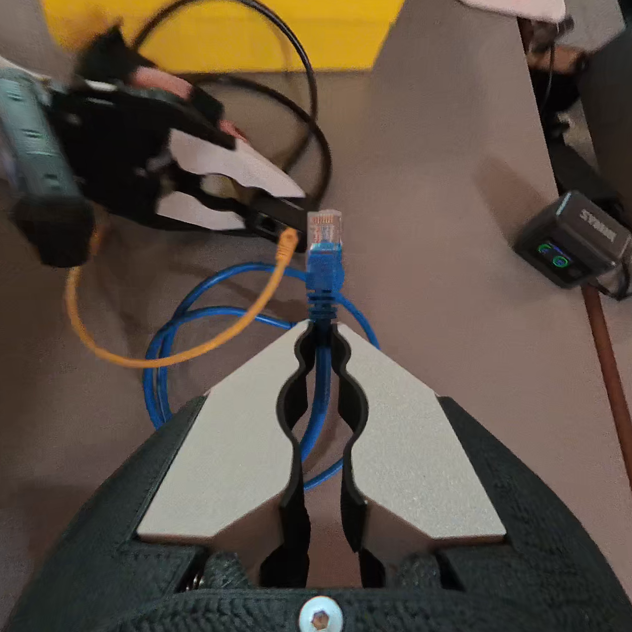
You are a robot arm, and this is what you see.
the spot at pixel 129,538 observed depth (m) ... 0.061
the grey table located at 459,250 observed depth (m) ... 0.382
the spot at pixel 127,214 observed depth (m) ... 0.290
